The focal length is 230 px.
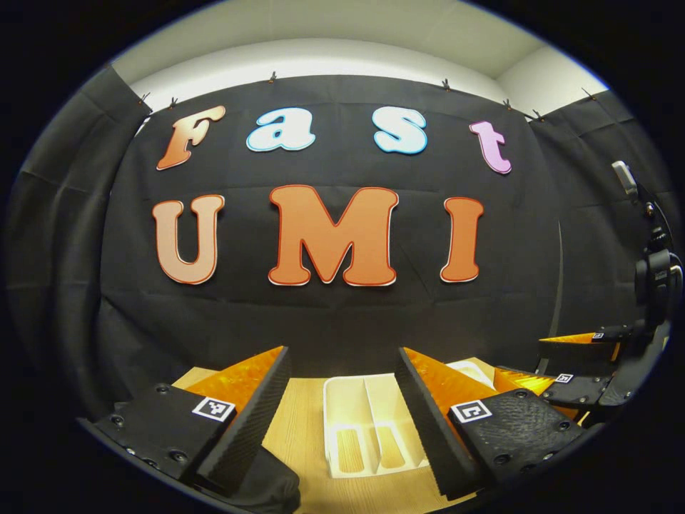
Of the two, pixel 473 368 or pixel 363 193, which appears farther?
pixel 363 193

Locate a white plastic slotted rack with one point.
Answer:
(364,421)

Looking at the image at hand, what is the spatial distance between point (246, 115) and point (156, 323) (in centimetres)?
94.0

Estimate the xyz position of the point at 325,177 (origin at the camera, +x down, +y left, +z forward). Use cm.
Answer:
(-26.9, 5.1, 64.1)

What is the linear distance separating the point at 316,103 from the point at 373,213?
0.488 meters

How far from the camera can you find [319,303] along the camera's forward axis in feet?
2.213

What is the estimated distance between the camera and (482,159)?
669 mm

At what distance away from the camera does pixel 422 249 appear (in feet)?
2.214

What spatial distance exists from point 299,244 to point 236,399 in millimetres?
589

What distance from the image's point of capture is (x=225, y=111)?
0.599 metres

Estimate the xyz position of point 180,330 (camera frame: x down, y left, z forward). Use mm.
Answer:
(306, 597, 648)

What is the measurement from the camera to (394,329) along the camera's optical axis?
2.305ft

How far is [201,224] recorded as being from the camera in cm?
62.9

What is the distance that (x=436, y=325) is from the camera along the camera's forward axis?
696 millimetres

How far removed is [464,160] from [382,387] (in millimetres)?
839

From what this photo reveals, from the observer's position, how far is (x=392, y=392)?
1.493 ft

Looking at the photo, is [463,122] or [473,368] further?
[463,122]
